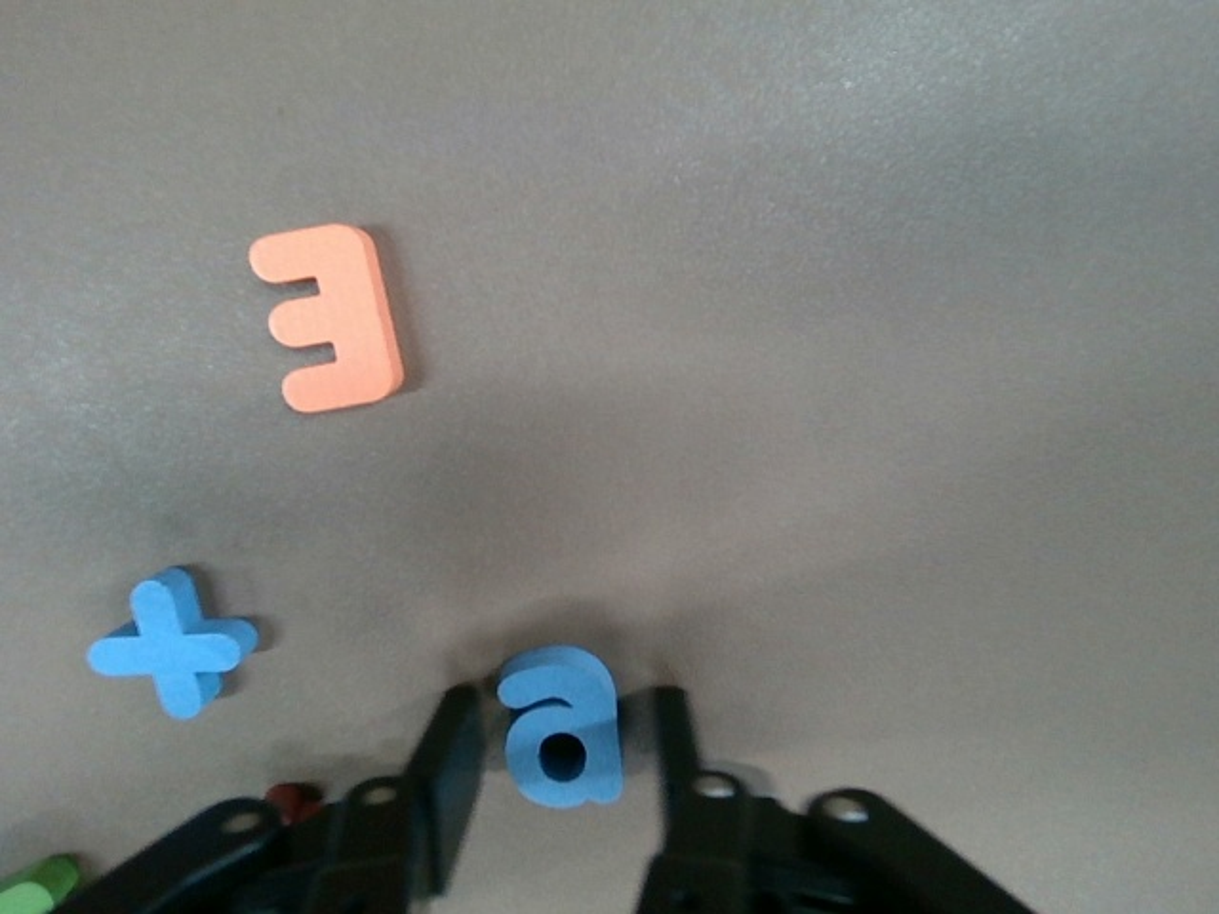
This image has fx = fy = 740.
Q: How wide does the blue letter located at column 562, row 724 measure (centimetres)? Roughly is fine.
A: 2 cm.
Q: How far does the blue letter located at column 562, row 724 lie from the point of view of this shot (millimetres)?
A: 150 mm.
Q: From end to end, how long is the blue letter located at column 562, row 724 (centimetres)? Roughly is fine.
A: 3 cm.
